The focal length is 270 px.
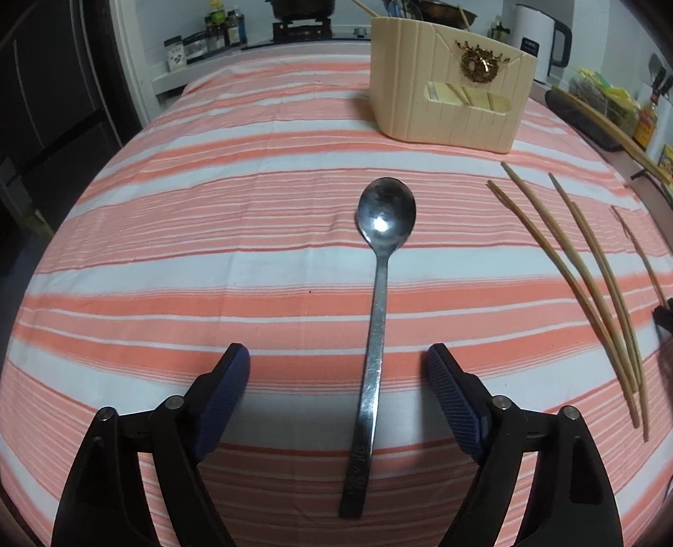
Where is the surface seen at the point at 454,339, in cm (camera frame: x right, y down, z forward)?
(5.7, 3.2, 11.8)

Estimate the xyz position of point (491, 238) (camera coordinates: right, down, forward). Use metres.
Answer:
(0.103, -0.023, 0.156)

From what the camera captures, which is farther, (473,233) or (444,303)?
(473,233)

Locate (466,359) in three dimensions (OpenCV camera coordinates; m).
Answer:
(0.062, 0.041, 0.112)

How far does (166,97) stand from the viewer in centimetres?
51.3

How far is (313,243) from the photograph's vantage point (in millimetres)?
155

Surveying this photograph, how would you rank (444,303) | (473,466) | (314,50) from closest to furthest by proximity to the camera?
(473,466) → (444,303) → (314,50)

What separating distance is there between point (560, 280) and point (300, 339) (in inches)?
6.76

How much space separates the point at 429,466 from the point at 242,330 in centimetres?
10.6

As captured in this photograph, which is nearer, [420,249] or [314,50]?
[420,249]

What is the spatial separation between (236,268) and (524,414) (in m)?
0.152

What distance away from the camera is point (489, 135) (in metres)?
0.215

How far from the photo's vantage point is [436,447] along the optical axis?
0.089 m

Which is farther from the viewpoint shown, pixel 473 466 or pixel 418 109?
pixel 418 109

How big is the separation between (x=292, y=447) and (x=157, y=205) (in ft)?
0.688

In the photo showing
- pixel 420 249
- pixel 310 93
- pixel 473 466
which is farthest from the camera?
pixel 310 93

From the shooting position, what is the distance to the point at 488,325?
0.398 ft

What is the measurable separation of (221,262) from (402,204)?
110 millimetres

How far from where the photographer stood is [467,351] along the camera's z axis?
0.115 m

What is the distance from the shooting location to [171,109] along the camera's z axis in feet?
1.249

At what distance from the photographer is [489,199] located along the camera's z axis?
18.0cm

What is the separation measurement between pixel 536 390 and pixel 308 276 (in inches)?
5.40

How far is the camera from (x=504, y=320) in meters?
0.122
